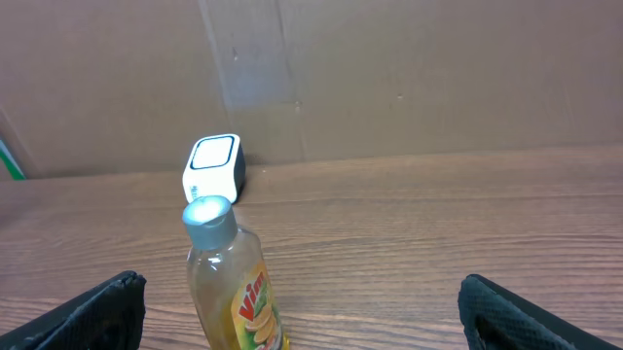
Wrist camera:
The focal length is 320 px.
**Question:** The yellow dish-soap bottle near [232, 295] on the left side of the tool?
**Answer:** Yes

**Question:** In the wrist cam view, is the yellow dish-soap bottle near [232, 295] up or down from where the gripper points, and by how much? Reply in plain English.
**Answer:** Moving 9.3 cm down aligns it.

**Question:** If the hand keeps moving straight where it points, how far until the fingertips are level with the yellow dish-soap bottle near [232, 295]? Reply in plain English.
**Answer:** The yellow dish-soap bottle near [232, 295] is 8.8 cm ahead.

